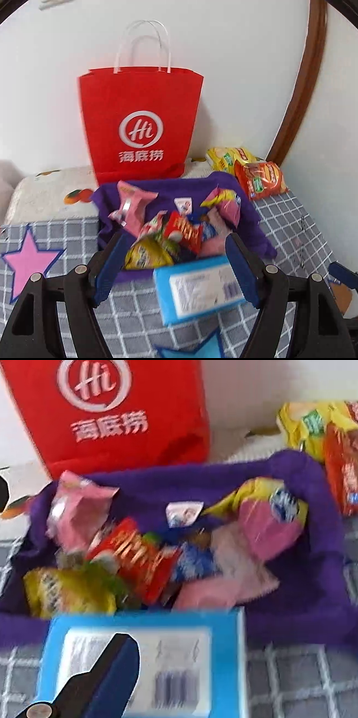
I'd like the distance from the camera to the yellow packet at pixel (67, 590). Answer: From the lens, the yellow packet at pixel (67, 590) is about 31.7 centimetres away.
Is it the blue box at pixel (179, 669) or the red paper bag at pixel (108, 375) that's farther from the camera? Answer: Given the blue box at pixel (179, 669) and the red paper bag at pixel (108, 375), the farther one from the lens is the red paper bag.
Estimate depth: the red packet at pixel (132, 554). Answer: The red packet at pixel (132, 554) sits 30.8 centimetres from the camera.
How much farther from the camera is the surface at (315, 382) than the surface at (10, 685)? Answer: The distance from the camera to the surface at (315, 382) minus the distance to the surface at (10, 685) comes out to 17.0 centimetres.
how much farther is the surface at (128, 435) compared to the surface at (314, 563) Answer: The additional distance from the camera to the surface at (128, 435), beyond the surface at (314, 563), is 11.5 centimetres.
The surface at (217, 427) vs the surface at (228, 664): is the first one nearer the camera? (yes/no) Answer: no
